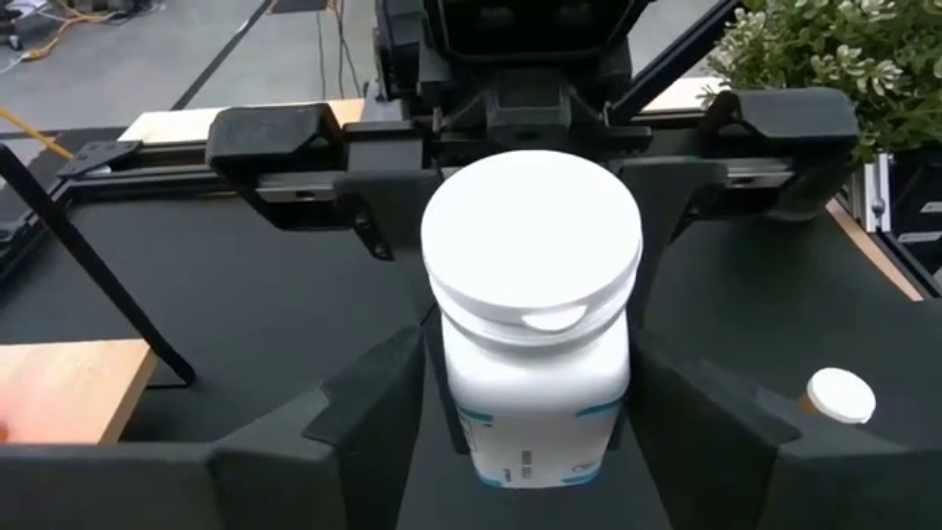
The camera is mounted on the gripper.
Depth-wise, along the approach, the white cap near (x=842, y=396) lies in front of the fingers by 0.098m.
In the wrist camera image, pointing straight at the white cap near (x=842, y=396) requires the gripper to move down.
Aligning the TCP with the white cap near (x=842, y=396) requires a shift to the right.
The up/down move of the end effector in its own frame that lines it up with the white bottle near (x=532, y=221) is 0.035m up.
